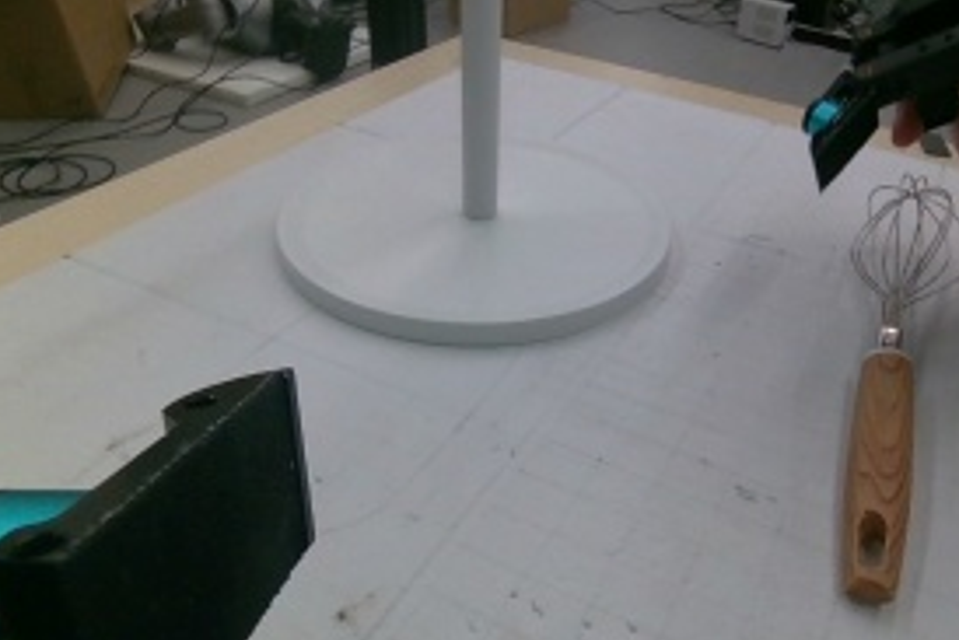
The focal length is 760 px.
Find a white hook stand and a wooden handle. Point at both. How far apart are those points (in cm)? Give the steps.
White hook stand: pixel (509, 267), depth ≈ 37.5 cm
Wooden handle: pixel (876, 480), depth ≈ 27.3 cm
Gap across the image ≈ 16.9 cm
Depth gap = 37.5 − 27.3 = 10.2 cm
Straight-line distance = √(gap across the image² + depth gap²) = √(16.9² + 10.2²) = 19.7 cm
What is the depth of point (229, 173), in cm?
45.7
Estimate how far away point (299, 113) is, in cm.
54.1
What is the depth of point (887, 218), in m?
0.489
